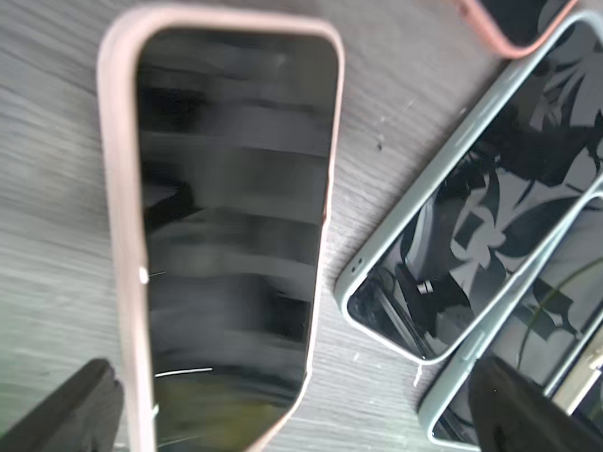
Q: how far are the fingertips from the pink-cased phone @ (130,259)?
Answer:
My estimate: 53mm.
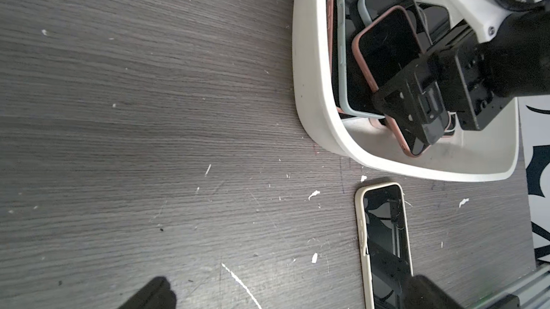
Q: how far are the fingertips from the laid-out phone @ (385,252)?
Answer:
My estimate: 241mm.
